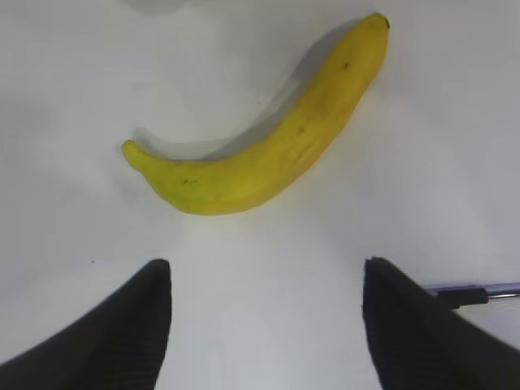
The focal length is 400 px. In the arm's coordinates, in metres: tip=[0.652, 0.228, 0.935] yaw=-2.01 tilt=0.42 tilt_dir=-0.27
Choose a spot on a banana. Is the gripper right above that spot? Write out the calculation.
Banana: at (236, 183)
Spot straight below the gripper: (281, 237)
Error right in the image ~ -0.026 m
Error up in the image ~ 0.035 m
Image right, in the arm's axes = (cos(yaw), sin(yaw)) = (cos(-2.01), sin(-2.01)) = (-0.425, -0.905)
Image up, in the arm's axes = (-sin(yaw), cos(yaw)) = (0.905, -0.425)
Move = error right * image right + error up * image up = -0.026 * (-0.425, -0.905) + 0.035 * (0.905, -0.425) = (0.043, 0.009) m
Goal = tip + move = (0.652, 0.228) + (0.043, 0.009) = (0.695, 0.237) m
Distance to move = sqrt(0.043**2 + 0.009**2) = 0.044 m
Lined up (within 0.02 m)? 0.044 >= 0.02, so no
